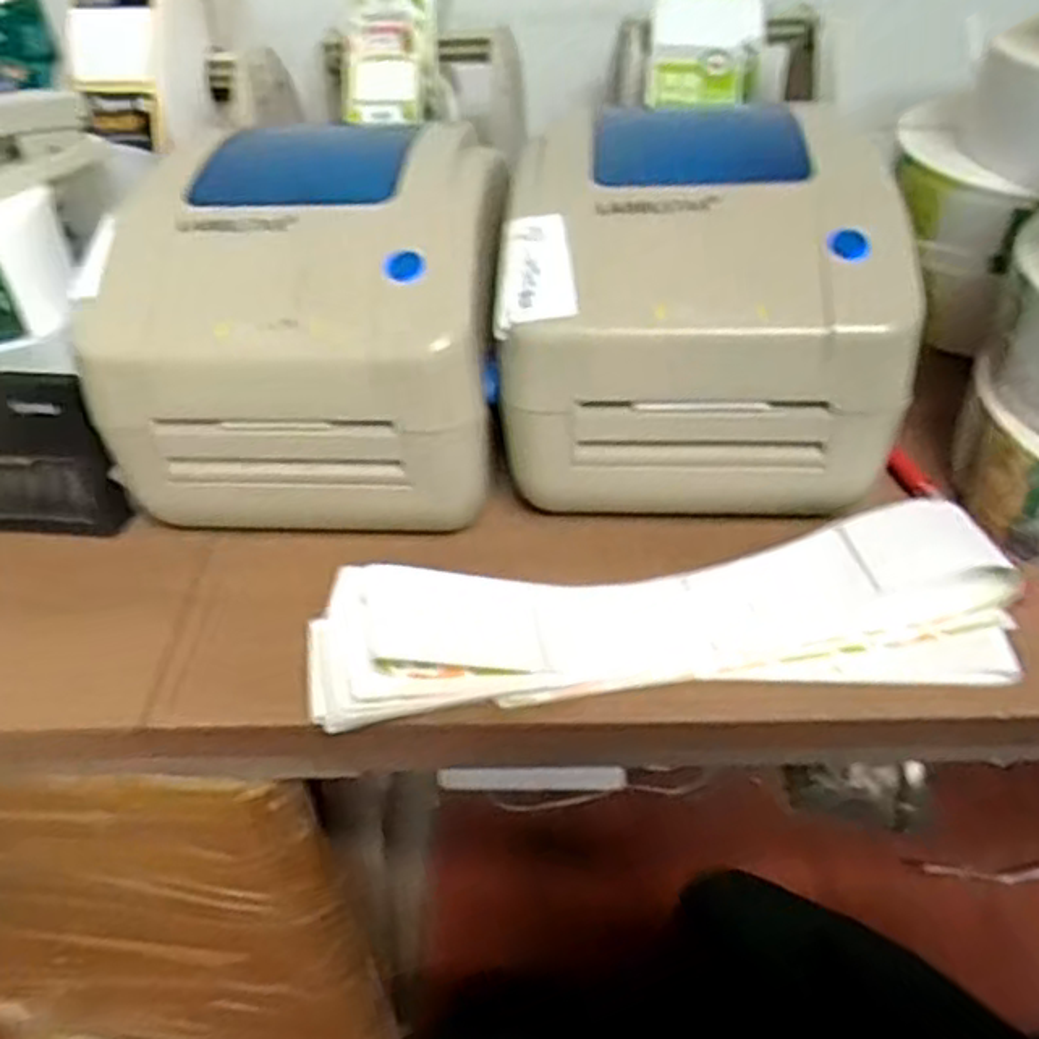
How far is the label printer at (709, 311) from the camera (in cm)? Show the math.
Endpoints: (495, 309), (926, 309)
Physical size ~ 22.7 cm
Size in the image = 926 - 495 = 431 px
Focal length ~ 960 px
Distance from the camera = focal length * physical size / size in the image = 960 * 22.7 / 431 = 50.6 cm
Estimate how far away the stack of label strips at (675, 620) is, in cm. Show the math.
Endpoints: (306, 638), (1021, 589)
Physical size ~ 34.4 cm
Size in the image = sqrt((1021 - 306)**2 + (638 - 589)**2) = 717 px
Distance from the camera = focal length * physical size / size in the image = 960 * 34.4 / 717 = 46.1 cm
